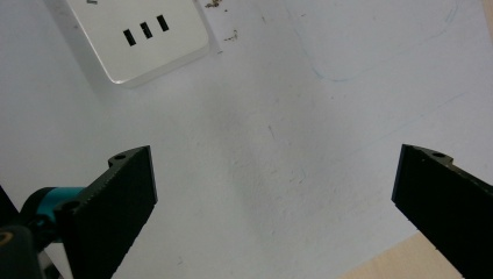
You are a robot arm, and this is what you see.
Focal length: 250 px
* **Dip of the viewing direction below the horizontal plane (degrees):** 80
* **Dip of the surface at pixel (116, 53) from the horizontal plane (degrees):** 1
